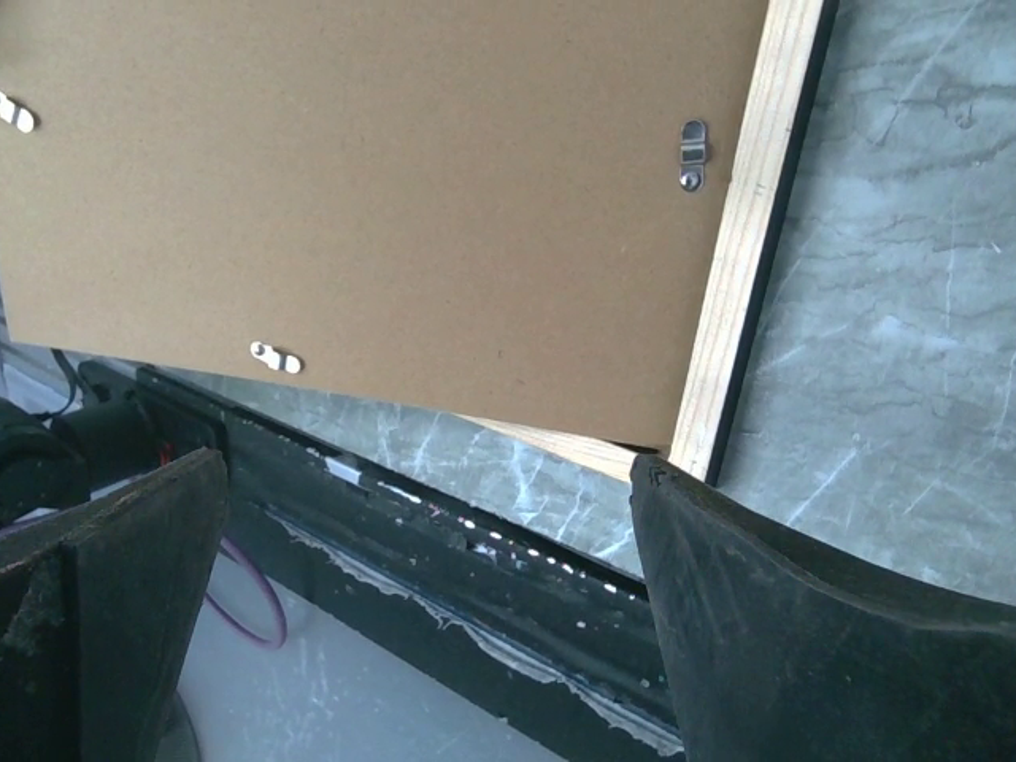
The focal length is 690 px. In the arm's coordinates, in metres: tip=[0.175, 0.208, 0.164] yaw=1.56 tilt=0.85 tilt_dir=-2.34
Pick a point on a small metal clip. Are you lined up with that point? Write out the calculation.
Small metal clip: pixel (694, 151)
Spot straight below the gripper: (685, 331)
Gap right in the picture ≈ -0.003 m
Gap up in the picture ≈ 0.063 m
Picture right, in the arm's axes = (cos(yaw), sin(yaw)) = (cos(1.56), sin(1.56)) = (0.011, 1.000)
Picture up, in the arm's axes = (-sin(yaw), cos(yaw)) = (-1.000, 0.011)
Move = gap right × picture right + gap up × picture up = -0.003 × (0.011, 1.000) + 0.063 × (-1.000, 0.011) = (-0.063, -0.002) m
New position = tip + move = (0.175, 0.208) + (-0.063, -0.002) = (0.112, 0.206) m
Distance to move = √((-0.063)² + (-0.002)²) = 0.063 m
Lined up (within 0.02 m)? 0.063 ≥ 0.02, so no
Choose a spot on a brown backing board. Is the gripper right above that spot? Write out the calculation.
Brown backing board: pixel (357, 183)
Spot straight below the gripper: (685, 331)
Gap right in the picture ≈ -0.114 m
Gap up in the picture ≈ 0.051 m
Picture right, in the arm's axes = (cos(yaw), sin(yaw)) = (cos(1.56), sin(1.56)) = (0.011, 1.000)
Picture up, in the arm's axes = (-sin(yaw), cos(yaw)) = (-1.000, 0.011)
Move = gap right × picture right + gap up × picture up = -0.114 × (0.011, 1.000) + 0.051 × (-1.000, 0.011) = (-0.052, -0.113) m
New position = tip + move = (0.175, 0.208) + (-0.052, -0.113) = (0.123, 0.095) m
Distance to move = √((-0.052)² + (-0.113)²) = 0.124 m
Lined up (within 0.02 m)? 0.124 ≥ 0.02, so no
